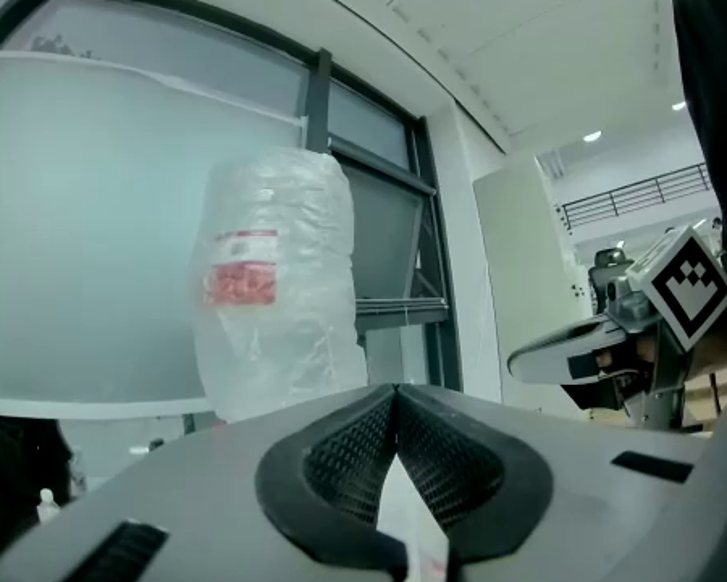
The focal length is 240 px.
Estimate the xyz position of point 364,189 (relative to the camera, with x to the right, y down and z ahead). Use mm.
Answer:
(-3, -576, 1317)

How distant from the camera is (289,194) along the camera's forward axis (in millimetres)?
353

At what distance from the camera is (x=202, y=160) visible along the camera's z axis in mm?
817

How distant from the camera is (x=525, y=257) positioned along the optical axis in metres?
1.175

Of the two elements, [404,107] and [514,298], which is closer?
[514,298]

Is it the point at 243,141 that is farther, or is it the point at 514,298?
the point at 514,298

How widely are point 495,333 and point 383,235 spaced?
893 mm

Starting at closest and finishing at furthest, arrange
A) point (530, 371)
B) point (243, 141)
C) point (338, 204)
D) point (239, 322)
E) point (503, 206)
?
point (530, 371), point (239, 322), point (338, 204), point (243, 141), point (503, 206)

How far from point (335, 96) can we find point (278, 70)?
0.431 meters

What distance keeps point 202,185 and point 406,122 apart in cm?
173.6

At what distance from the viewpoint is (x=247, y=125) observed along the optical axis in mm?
940

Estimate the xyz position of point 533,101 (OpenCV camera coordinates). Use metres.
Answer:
(1.769, -2.008, 1.747)

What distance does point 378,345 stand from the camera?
160.5 centimetres

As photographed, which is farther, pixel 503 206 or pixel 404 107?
pixel 404 107

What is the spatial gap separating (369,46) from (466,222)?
4.524 ft

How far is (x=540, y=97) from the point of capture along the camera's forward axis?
1.690 m

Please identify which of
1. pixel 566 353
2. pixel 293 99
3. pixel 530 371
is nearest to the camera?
pixel 566 353

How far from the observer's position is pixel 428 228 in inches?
64.25

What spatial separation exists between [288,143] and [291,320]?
3.583 ft

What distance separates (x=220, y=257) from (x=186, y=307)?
60.5cm

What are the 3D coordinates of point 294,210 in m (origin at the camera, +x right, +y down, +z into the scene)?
(-0.106, -0.120, 0.354)

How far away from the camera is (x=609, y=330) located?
0.132m

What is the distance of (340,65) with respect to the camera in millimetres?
1293
